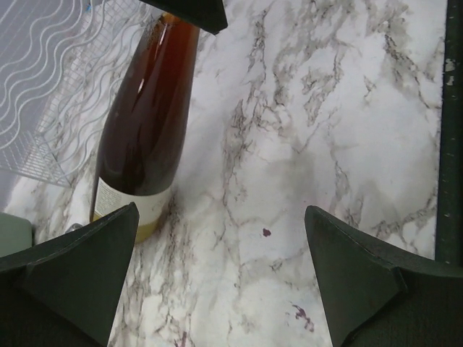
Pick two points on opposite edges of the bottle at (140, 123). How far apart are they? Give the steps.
Physical span: about 6.4 cm
Endpoints: (108, 116), (185, 135)
Span in pixels = sqrt((185 - 108)^2 + (135 - 116)^2) = 79 px
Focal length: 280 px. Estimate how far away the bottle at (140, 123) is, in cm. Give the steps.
Distance = focal length * physical span / span in pixels = 280 * 6.4 / 79 = 22.7 cm
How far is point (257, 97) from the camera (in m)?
0.347
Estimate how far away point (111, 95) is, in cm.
50.4
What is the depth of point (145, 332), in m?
0.315
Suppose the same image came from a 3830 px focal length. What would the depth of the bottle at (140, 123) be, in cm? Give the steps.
Distance = focal length * physical span / span in pixels = 3830 * 6.4 / 79 = 310.3 cm
